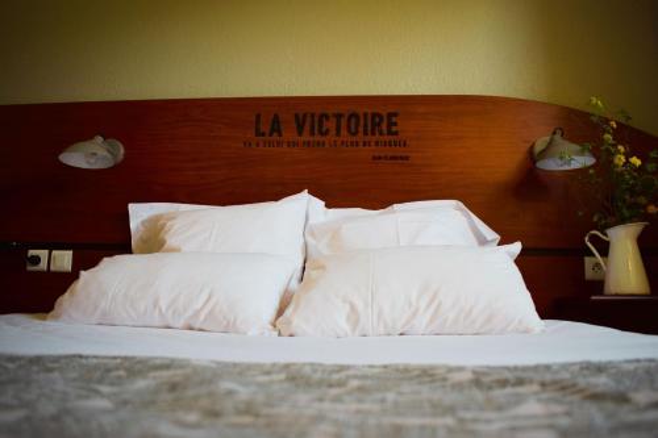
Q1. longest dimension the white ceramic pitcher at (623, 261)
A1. 0.23 meters.

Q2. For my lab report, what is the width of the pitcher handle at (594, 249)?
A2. 0.08 meters.

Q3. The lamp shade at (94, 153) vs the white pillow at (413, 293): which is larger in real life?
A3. The white pillow.

